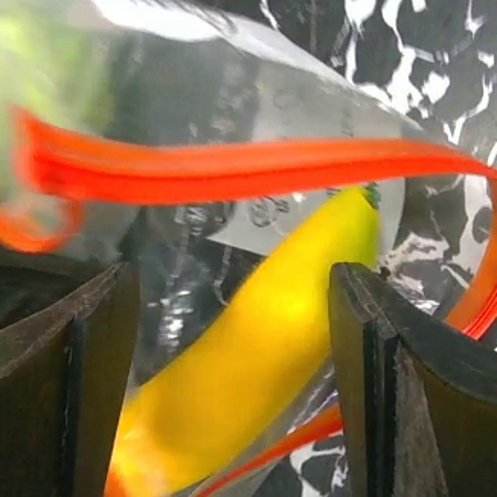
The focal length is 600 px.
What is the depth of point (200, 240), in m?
0.200
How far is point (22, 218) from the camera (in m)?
0.164
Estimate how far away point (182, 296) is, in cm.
20.2
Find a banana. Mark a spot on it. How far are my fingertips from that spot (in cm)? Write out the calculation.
Where the fingertips would meet: at (233, 274), depth ≈ 14.9 cm
Banana: at (192, 418), depth ≈ 15.8 cm
Ahead = object depth − fingertip depth = 15.8 − 14.9 = 0.9 cm
Right of the fingertips ≈ -1.1 cm
Down from the fingertips ≈ 3.9 cm
Straight-line distance = √(ahead² + right² + down²) = √(0.9² + (-1.1)² + 3.9²) = 4.2 cm
